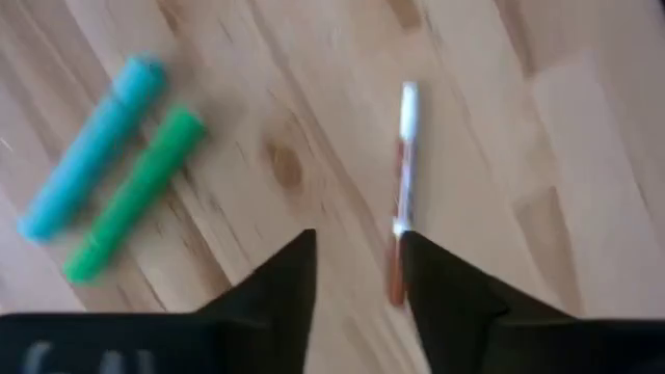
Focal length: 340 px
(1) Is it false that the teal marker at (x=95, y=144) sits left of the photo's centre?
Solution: no
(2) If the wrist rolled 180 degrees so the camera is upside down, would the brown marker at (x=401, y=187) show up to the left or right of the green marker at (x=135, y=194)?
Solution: left
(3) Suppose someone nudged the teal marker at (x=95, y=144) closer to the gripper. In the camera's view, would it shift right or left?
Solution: right
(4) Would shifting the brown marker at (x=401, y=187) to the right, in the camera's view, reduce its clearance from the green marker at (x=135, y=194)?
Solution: no
